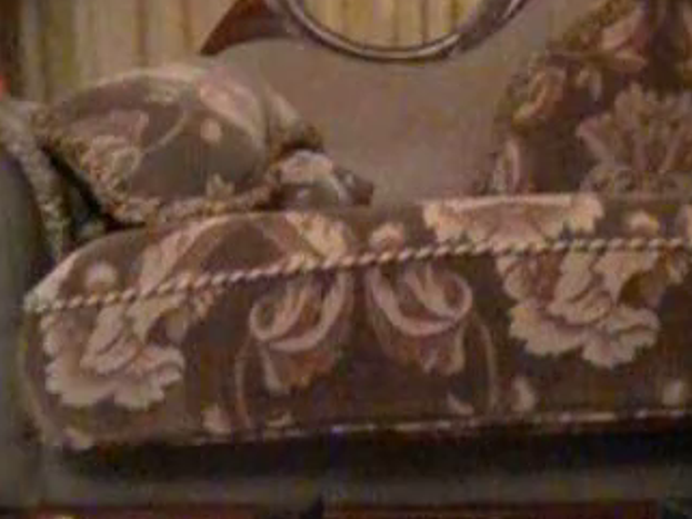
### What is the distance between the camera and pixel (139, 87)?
115.6 cm

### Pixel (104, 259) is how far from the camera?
99.1 cm

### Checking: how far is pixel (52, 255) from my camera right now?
108.6 cm

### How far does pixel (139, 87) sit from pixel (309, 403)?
50.3 cm

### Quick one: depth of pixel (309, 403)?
90.4 cm

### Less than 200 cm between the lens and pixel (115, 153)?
Yes

